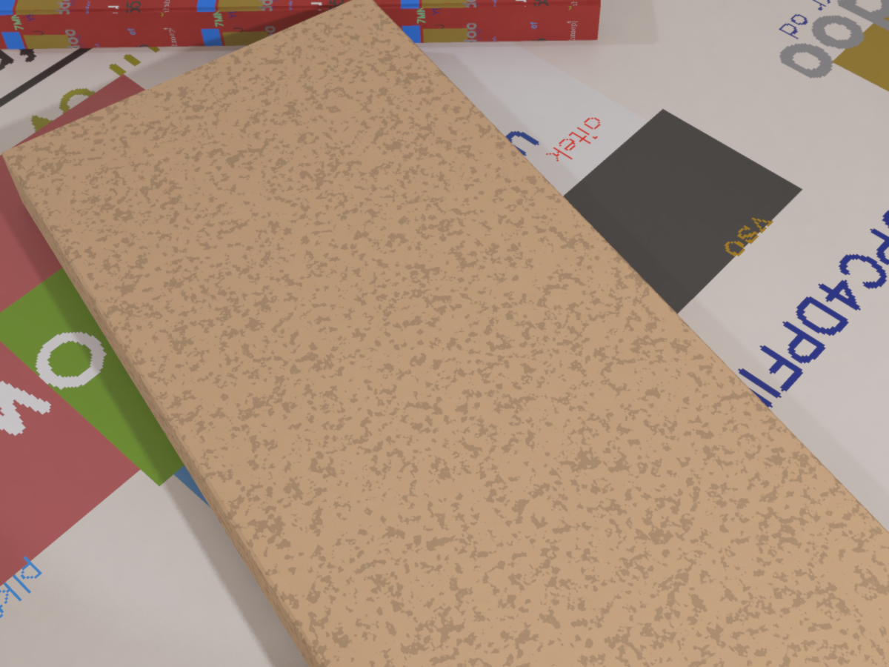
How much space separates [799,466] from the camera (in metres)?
0.286

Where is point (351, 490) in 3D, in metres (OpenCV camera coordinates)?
(-0.021, 0.036, 0.285)

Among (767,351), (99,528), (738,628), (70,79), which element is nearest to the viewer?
(738,628)

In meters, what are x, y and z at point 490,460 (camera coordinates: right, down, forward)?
(0.011, 0.029, 0.289)

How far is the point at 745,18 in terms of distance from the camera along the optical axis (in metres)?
0.409

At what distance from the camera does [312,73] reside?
36.6 cm

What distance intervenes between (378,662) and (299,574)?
2.7 centimetres

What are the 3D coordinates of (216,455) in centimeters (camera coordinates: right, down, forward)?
(-5.3, 2.8, 29.1)

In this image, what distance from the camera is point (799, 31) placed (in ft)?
1.328

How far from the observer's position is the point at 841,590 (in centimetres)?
26.8

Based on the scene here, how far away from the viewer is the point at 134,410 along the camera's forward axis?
0.325 metres

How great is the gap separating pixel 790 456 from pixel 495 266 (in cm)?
8.7

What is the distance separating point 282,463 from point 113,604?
52 millimetres

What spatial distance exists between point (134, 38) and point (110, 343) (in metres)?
0.120

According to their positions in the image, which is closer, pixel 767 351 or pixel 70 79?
pixel 767 351

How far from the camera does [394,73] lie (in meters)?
0.365

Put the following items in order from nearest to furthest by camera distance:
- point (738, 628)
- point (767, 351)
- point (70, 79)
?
point (738, 628)
point (767, 351)
point (70, 79)

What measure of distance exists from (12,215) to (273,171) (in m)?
0.082

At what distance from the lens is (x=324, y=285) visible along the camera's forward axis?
320 millimetres

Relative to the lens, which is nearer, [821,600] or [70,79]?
[821,600]

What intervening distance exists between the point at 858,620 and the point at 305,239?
163 mm

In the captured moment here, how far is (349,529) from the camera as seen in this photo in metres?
0.279

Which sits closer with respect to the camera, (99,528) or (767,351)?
(99,528)
